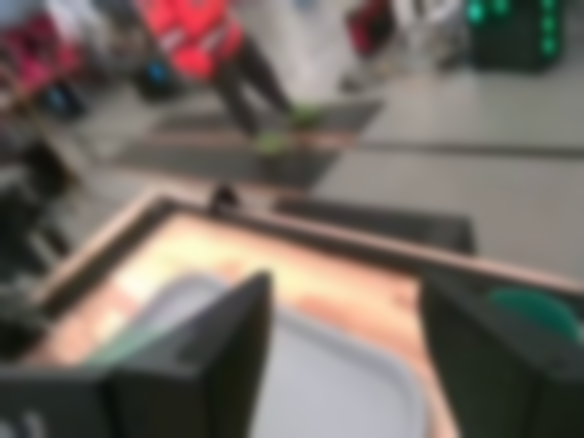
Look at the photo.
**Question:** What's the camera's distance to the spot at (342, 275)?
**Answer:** Around 1.7 ft.

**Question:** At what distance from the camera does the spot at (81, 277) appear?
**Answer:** Around 2.5 ft.

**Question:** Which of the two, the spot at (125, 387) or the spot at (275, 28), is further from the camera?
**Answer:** The spot at (275, 28).

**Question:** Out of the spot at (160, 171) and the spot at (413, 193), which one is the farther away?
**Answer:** The spot at (160, 171).

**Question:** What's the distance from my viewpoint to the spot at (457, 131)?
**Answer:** Around 7.6 ft.

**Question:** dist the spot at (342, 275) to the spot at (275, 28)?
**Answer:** Around 19.7 ft.

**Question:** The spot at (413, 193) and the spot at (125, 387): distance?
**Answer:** Around 6.8 ft.

